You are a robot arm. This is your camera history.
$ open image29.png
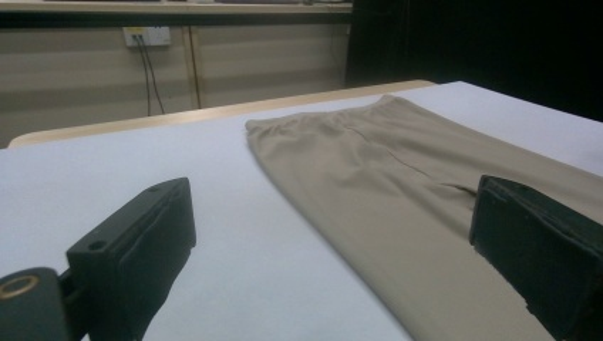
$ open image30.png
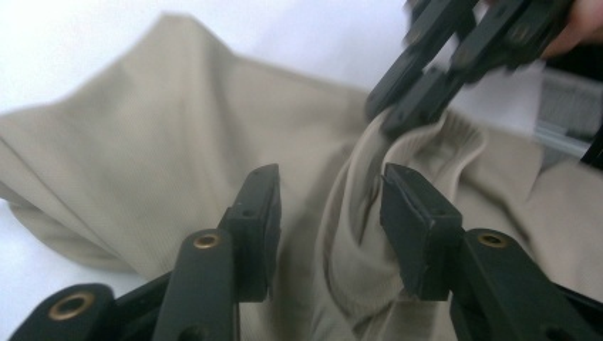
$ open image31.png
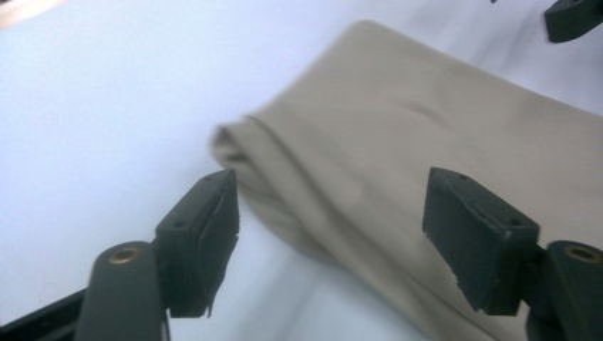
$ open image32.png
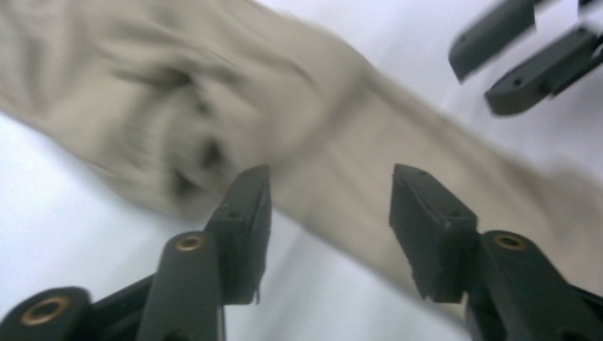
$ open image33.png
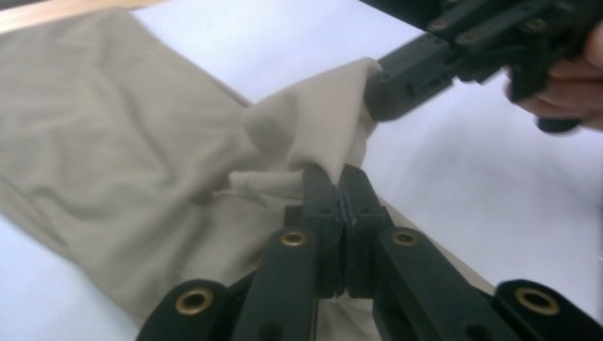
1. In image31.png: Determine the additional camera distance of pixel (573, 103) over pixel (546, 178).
3.0 centimeters
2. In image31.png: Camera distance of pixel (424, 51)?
23.2 centimeters
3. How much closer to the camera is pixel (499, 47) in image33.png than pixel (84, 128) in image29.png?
31.8 centimeters
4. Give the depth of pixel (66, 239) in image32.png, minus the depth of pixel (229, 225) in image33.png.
-5.9 centimeters
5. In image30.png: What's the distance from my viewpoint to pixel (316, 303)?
11.3 centimeters
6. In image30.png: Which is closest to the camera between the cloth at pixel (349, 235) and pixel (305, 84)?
the cloth at pixel (349, 235)
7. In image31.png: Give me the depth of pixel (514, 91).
20.9 centimeters
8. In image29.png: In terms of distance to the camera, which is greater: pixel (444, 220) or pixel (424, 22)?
pixel (424, 22)
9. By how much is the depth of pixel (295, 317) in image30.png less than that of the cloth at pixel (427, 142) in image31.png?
7.3 centimeters
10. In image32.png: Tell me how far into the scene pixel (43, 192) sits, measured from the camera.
14.7 centimeters
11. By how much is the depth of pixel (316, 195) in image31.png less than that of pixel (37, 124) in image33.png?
5.0 centimeters
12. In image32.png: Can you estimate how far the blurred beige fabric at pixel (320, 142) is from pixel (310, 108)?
2.0 centimeters
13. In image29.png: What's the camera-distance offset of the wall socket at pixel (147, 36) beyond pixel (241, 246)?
101.4 centimeters
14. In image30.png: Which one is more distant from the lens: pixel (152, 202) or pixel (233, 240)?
pixel (152, 202)
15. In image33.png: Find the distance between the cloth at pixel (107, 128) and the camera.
22.4 centimeters
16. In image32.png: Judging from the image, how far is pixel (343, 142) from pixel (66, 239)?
14.2 centimeters
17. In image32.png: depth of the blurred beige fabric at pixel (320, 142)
17.0 centimeters
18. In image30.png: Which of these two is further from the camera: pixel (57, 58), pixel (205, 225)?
pixel (57, 58)
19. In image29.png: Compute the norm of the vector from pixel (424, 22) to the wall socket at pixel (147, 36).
113.5 centimeters
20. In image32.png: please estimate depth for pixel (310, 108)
17.0 centimeters
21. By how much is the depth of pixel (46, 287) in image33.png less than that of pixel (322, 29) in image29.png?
148.2 centimeters
